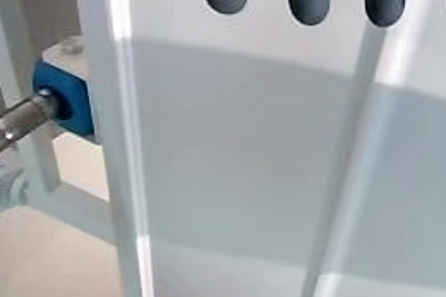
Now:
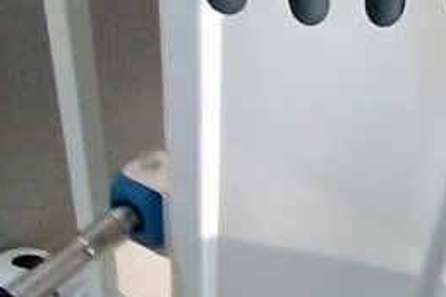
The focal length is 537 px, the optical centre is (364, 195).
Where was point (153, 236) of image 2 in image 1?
[83, 124]
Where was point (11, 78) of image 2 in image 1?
out of view
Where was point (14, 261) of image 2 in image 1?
out of view
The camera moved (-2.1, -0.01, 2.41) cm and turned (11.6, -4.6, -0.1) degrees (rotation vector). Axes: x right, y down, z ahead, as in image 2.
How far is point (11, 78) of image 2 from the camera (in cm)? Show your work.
Match in image 1: out of view, so can't triangulate
Depth ≈ 58.4 cm
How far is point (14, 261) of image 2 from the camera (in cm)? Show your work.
Match in image 1: out of view, so can't triangulate
Depth ≈ 65.1 cm
